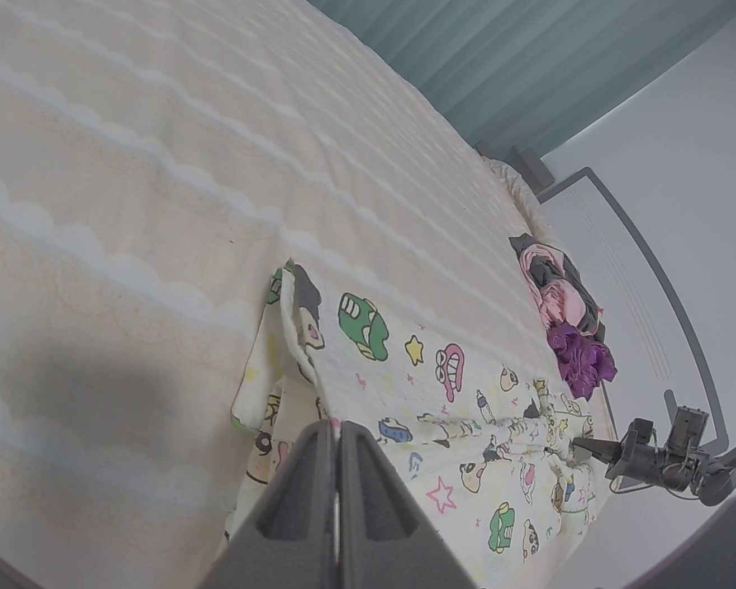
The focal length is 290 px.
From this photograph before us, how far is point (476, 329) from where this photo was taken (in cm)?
33.2

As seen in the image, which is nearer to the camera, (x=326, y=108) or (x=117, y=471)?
(x=117, y=471)

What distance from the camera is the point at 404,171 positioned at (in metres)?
0.403

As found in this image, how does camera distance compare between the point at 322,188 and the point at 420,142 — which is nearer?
the point at 322,188

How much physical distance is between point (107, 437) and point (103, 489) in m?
0.020

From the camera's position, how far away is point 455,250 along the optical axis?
39.7 cm

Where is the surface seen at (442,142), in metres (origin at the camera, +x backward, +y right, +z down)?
(-0.756, 0.221, -0.427)

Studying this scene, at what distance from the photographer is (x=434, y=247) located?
348 mm

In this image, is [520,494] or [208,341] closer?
[208,341]

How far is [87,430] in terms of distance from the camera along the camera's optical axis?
0.070m

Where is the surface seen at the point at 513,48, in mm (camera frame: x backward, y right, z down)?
(-1050, 743, -1157)

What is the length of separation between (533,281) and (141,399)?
794 mm

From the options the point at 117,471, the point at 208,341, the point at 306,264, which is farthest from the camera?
the point at 306,264

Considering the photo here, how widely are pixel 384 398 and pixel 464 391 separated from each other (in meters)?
0.108

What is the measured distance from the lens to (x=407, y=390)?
18.9 cm

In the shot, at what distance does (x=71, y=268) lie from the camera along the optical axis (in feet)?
0.273

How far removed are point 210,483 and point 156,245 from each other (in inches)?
4.37

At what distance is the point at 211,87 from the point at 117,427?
0.259m

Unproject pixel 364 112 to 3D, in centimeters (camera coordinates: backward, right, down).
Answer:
(-41.6, -0.1, -29.1)

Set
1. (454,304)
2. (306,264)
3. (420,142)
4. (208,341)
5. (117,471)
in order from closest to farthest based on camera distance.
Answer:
(117,471), (208,341), (306,264), (454,304), (420,142)

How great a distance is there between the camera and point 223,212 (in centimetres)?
15.4

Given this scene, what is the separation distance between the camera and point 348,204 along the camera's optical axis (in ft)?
0.831

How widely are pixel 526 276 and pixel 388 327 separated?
2.075ft
